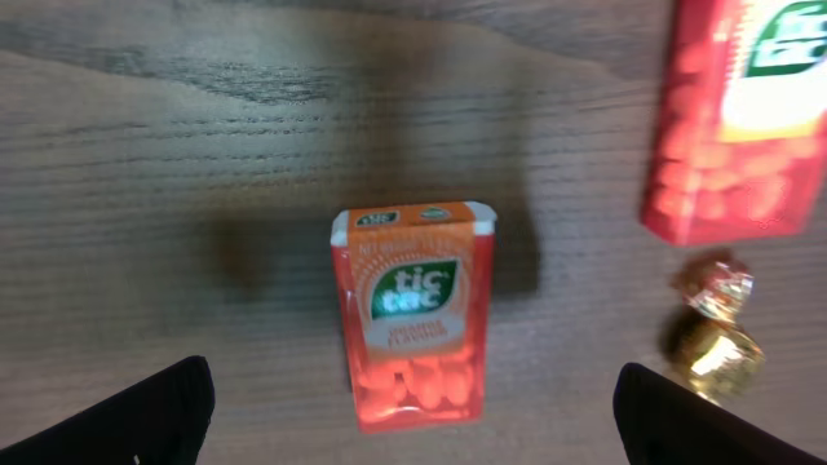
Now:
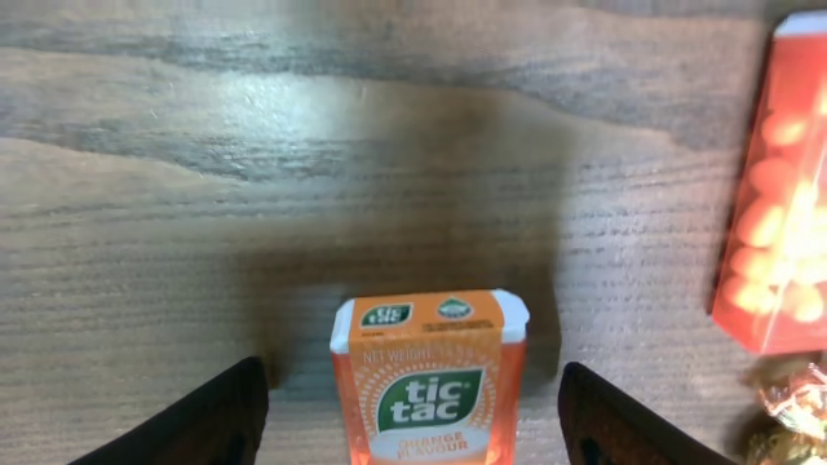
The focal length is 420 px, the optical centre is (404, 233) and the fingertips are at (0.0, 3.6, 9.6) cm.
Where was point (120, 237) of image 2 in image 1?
[143, 154]
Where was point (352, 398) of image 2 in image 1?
[348, 288]
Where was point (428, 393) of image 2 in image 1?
[413, 282]
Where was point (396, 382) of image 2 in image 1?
[386, 271]
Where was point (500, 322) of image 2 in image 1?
[472, 218]
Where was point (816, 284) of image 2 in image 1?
[721, 190]
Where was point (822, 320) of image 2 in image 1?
[726, 219]
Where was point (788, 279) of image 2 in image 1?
[700, 186]
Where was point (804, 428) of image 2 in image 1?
[716, 315]
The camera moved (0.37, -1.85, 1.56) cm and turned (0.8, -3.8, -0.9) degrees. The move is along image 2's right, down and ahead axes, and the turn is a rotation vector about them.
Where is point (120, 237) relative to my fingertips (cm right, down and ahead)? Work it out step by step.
In image 1: (143, 154)
Lens distortion: small
Without the rotation = (143, 154) rotated by (-0.8, 3.8, 0.9) degrees = (182, 159)
Shift in y = 159 − 237 = -78 px
Pixels from centre = 159 − 233 = -74 px
Depth = (focal length × move down − pixels from centre × move ahead) / shift = (420 × (-1.85) − (-74) × 1.56) / (-78) = (-777 − (-115.44)) / (-78) = -661.56 / (-78) = 8.5 cm
Right of the camera = (x − centre x) × depth / focal length = (120 − 404) × 8.5 / 420 = -5.7 cm
Down from the camera = (y − centre y) × depth / focal length = (237 − 233) × 8.5 / 420 = 0.1 cm
From the fingertips = (right, down, depth) − fingertips = (-5.7, 0.1, 8.5) − (0.0, 3.6, 9.6) = (-5.7, -3.5, -1.1) cm
Would closing now pinch that exact spot? no
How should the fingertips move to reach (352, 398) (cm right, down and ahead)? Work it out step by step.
In image 1: (348, 288)
Lens distortion: small
Without the rotation = (348, 288) rotated by (-0.8, 3.8, 0.9) degrees = (375, 293)
Shift in y = 293 − 398 = -105 px
Pixels from centre = 293 − 233 = 60 px
Depth = (focal length × move down − pixels from centre × move ahead) / shift = (420 × (-1.85) − 60 × 1.56) / (-105) = (-777 − 93.6) / (-105) = -870.6 / (-105) = 8.3 cm
Right of the camera = (x − centre x) × depth / focal length = (352 − 404) × 8.3 / 420 = -1.0 cm
Down from the camera = (y − centre y) × depth / focal length = (398 − 233) × 8.3 / 420 = 3.3 cm
From the fingertips = (right, down, depth) − fingertips = (-1.0, 3.3, 8.3) − (0.0, 3.6, 9.6) = (-1.0, -0.3, -1.3) cm
Would closing now pinch that exact spot? yes
